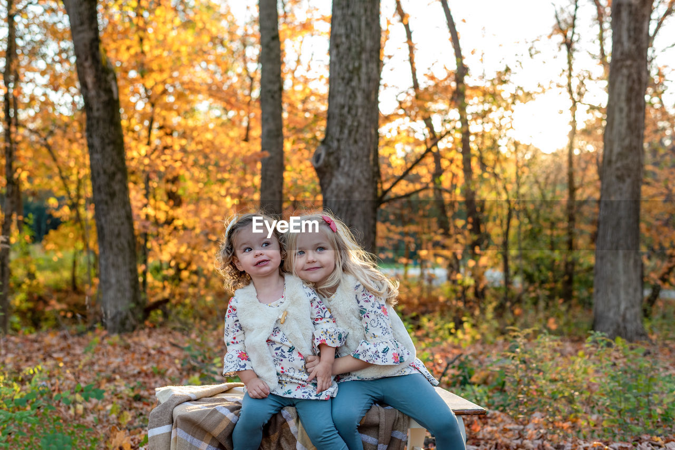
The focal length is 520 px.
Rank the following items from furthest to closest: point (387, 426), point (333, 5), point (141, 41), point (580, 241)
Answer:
point (580, 241)
point (141, 41)
point (333, 5)
point (387, 426)

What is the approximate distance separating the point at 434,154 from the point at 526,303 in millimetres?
2909

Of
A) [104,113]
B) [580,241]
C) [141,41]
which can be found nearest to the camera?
[104,113]

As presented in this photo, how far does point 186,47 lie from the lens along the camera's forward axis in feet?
32.0

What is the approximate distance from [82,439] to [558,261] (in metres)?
9.24

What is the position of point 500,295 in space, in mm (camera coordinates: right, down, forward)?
(2840, 1234, 9047)

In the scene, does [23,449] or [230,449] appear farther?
[23,449]

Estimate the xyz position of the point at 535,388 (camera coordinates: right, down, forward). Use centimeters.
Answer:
(161, 133, 422)

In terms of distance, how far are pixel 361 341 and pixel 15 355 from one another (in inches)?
214

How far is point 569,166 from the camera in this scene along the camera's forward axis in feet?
34.4

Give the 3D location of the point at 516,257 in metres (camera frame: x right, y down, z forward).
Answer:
(3.32, 0.61, 9.63)

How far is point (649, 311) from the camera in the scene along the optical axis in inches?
396

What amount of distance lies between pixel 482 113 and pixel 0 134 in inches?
352

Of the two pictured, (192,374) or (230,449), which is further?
(192,374)

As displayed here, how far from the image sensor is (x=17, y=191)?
37.8 ft

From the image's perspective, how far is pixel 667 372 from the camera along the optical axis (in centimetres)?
535

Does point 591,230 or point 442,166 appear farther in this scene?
point 591,230

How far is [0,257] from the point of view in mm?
8906

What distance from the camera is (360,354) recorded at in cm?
263

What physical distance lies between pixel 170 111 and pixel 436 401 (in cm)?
852

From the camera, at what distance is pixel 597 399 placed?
411 cm

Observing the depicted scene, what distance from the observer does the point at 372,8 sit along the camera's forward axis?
501 cm

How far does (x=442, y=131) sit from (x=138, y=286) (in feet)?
17.0
